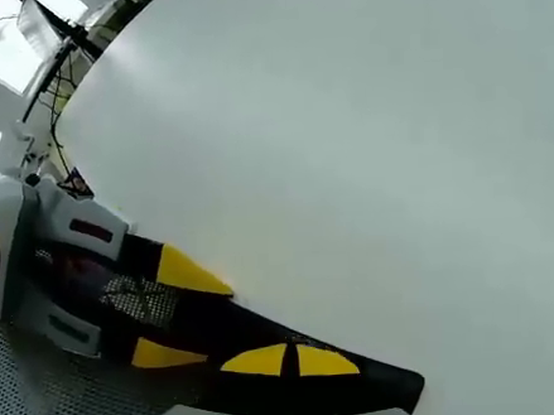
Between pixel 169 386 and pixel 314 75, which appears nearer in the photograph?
pixel 169 386

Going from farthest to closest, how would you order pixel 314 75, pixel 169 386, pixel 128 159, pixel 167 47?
pixel 167 47
pixel 128 159
pixel 314 75
pixel 169 386

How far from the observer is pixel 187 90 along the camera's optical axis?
0.257 meters

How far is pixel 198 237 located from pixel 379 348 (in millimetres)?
140

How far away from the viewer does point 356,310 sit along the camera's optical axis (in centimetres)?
13.1

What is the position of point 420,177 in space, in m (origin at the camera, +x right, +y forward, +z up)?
(0.084, 0.139, 0.018)

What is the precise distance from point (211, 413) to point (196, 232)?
14.6 centimetres

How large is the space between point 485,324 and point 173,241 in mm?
217

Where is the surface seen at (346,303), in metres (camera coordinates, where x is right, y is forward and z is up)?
(0.038, 0.135, -0.052)

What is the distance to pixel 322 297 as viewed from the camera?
14.1 centimetres

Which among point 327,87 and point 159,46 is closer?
point 327,87

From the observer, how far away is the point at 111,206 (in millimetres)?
249

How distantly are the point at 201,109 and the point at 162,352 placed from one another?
0.207m

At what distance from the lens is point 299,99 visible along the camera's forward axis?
19.2 cm

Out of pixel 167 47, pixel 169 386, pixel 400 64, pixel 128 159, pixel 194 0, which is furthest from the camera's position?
pixel 194 0

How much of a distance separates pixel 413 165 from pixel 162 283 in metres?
0.161

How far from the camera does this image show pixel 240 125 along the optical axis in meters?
0.206

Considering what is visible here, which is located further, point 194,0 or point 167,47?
point 194,0

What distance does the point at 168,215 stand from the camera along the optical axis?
0.678 ft

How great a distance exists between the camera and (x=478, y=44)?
0.476 ft

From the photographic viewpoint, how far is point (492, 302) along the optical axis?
101 mm

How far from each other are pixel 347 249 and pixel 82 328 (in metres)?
0.166

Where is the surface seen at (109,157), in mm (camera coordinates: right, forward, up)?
(-214, 287, 66)
